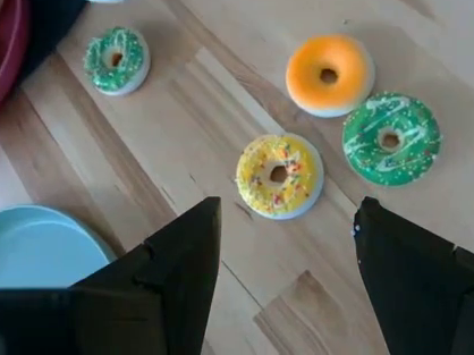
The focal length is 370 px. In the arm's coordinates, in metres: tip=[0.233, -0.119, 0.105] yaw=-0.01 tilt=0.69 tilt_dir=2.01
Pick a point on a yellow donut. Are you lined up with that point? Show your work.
Yellow donut: at (280, 177)
Where the gripper would land if lowered straight down: (342, 233)
Error right in the picture ≈ -0.032 m
Error up in the picture ≈ 0.032 m
Picture right, in the arm's axes = (cos(yaw), sin(yaw)) = (cos(-0.01), sin(-0.01)) = (1.000, -0.010)
Picture up, in the arm's axes = (-sin(yaw), cos(yaw)) = (0.010, 1.000)
Move = error right × picture right + error up × picture up = -0.032 × (1.000, -0.010) + 0.032 × (0.010, 1.000) = (-0.032, 0.032) m
Goal = tip + move = (0.233, -0.119) + (-0.032, 0.032) = (0.201, -0.087) m
Distance to move = √((-0.032)² + 0.032²) = 0.045 m
Lined up (within 0.02 m)? 0.045 ≥ 0.02, so no
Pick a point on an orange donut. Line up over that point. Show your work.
Orange donut: at (329, 75)
Where the gripper would land if lowered straight down: (342, 233)
Error right in the picture ≈ 0.000 m
Error up in the picture ≈ 0.088 m
Picture right, in the arm's axes = (cos(yaw), sin(yaw)) = (cos(-0.01), sin(-0.01)) = (1.000, -0.010)
Picture up, in the arm's axes = (-sin(yaw), cos(yaw)) = (0.010, 1.000)
Move = error right × picture right + error up × picture up = 0.000 × (1.000, -0.010) + 0.088 × (0.010, 1.000) = (0.001, 0.088) m
Goal = tip + move = (0.233, -0.119) + (0.001, 0.088) = (0.234, -0.031) m
Distance to move = √(0.001² + 0.088²) = 0.088 m
Lined up already (within 0.02 m)? 0.088 ≥ 0.02, so no
